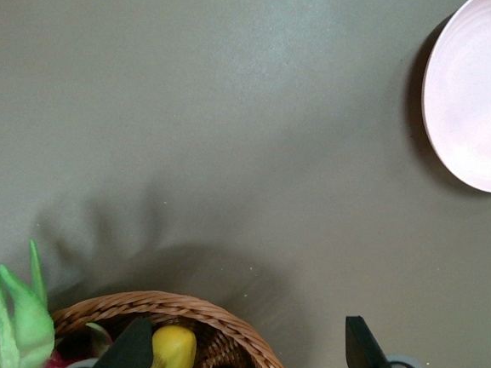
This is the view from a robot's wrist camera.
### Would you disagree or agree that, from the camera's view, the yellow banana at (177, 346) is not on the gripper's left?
disagree

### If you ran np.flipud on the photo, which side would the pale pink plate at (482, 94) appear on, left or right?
right

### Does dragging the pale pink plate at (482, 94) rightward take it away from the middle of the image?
yes

